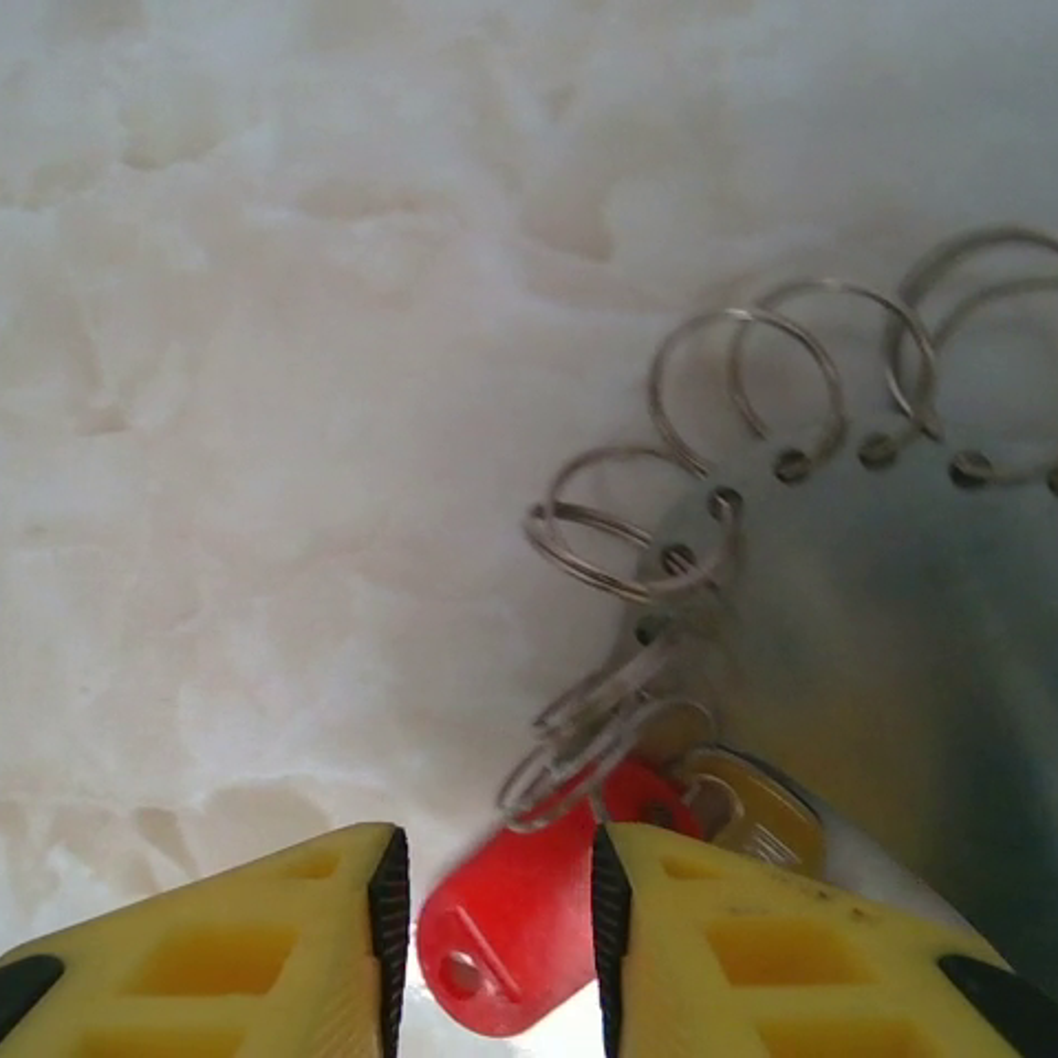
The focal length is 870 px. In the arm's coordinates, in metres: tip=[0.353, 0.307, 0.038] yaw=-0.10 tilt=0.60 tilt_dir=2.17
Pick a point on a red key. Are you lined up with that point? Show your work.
Red key: at (503, 926)
Spot straight below the gripper: (571, 805)
Offset right in the image: about -0.007 m
Offset up in the image: about -0.016 m
Image right, in the arm's axes = (cos(yaw), sin(yaw)) = (cos(-0.10), sin(-0.10)) = (0.995, -0.100)
Image up, in the arm's axes = (-sin(yaw), cos(yaw)) = (0.100, 0.995)
Move = offset right * image right + offset up * image up = -0.007 * (0.995, -0.100) + (-0.016) * (0.100, 0.995) = (-0.009, -0.015) m
Target = tip + move = (0.353, 0.307) + (-0.009, -0.015) = (0.344, 0.292) m
Length of the move = sqrt((-0.009)^2 + (-0.015)^2) = 0.017 m
Lined up (within 0.02 m)? 0.017 < 0.02, so yes
